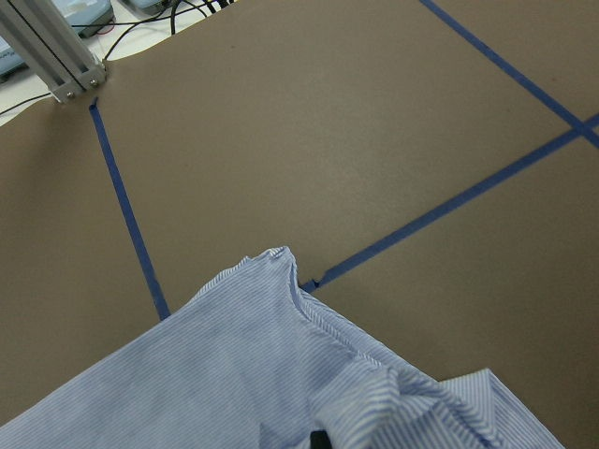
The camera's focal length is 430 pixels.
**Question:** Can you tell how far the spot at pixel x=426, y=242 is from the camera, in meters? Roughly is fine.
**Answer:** 0.35

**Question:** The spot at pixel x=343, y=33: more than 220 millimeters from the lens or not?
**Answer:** yes

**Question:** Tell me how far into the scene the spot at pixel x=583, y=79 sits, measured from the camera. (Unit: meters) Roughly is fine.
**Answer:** 0.40

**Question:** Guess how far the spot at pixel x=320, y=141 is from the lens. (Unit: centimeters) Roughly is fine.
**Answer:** 43

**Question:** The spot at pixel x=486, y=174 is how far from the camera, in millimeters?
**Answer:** 371

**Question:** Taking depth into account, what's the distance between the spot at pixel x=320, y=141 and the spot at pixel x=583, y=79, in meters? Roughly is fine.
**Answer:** 0.25

